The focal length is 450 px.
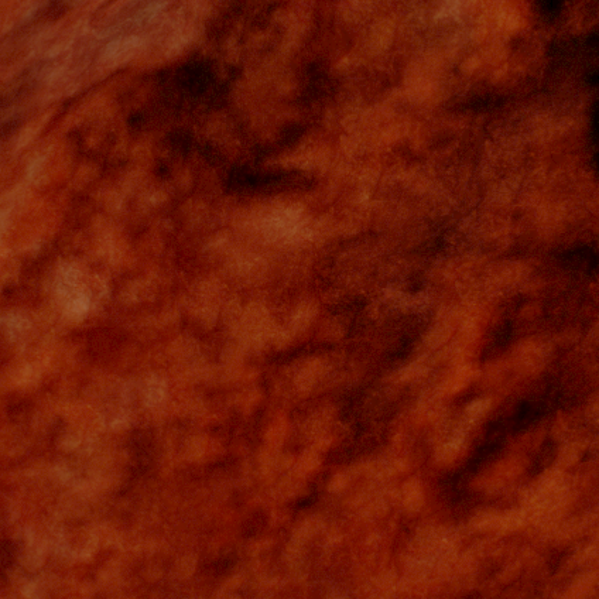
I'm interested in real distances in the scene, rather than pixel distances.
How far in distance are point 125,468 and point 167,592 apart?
492 mm

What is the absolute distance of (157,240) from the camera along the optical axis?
1500 mm

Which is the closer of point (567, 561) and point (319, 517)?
point (319, 517)

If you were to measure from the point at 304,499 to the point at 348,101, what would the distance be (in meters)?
1.39

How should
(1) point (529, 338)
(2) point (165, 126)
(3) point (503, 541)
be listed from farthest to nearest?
(3) point (503, 541) → (1) point (529, 338) → (2) point (165, 126)

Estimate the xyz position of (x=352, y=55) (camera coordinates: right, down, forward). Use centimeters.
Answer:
(17, -79, 143)

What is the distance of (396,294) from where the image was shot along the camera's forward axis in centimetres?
156

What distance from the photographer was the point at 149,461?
158 cm

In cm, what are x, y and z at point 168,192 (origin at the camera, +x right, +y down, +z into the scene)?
(-44, -36, 150)

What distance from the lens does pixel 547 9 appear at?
56.0 inches

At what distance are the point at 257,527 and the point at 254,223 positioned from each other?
3.57 ft

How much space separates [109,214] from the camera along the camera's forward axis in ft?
5.06

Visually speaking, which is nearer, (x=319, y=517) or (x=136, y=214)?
(x=136, y=214)

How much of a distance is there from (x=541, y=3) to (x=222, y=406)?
5.51 ft

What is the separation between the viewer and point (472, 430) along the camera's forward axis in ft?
5.48

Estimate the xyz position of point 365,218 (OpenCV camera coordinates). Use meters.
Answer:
(0.22, -0.27, 1.50)

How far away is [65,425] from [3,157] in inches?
41.6

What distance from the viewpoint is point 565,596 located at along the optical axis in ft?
6.01

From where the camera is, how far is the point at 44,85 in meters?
1.74

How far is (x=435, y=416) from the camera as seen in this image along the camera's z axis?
1649 mm

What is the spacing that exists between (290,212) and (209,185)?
0.92 ft

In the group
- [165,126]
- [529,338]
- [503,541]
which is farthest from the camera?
[503,541]
